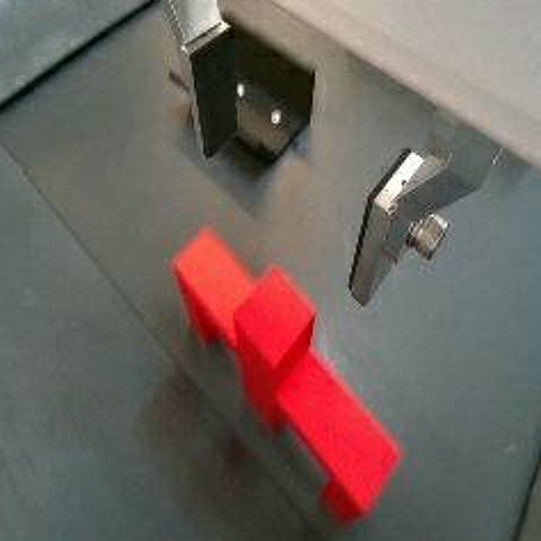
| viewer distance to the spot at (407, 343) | 280 mm. |
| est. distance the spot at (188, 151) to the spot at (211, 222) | 75 mm. |
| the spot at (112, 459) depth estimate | 184 mm. |
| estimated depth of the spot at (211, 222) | 328 mm. |
